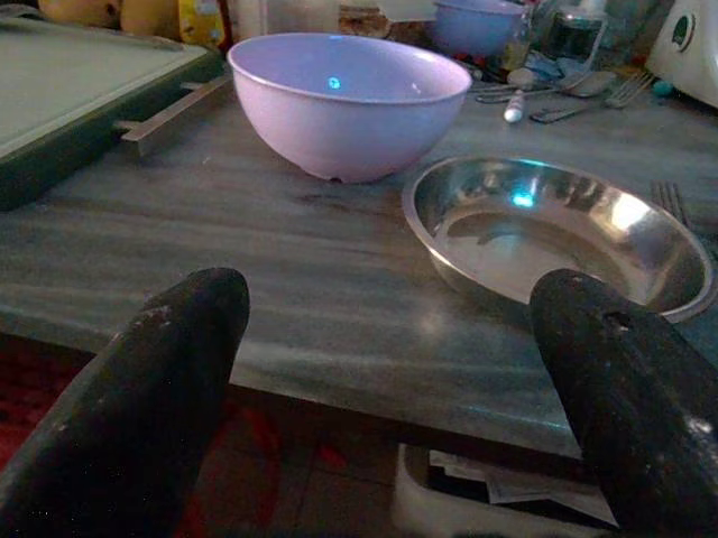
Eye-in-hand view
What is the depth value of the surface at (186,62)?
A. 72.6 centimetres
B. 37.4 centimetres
B
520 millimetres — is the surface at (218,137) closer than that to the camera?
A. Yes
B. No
A
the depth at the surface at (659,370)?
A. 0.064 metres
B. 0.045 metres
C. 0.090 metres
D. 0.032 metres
A
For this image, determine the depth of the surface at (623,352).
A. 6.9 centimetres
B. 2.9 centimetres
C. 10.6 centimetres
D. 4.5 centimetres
A
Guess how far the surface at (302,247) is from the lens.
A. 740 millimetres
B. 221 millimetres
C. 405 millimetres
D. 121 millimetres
B
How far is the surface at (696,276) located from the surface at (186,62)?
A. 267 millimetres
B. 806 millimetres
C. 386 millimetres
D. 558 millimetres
C
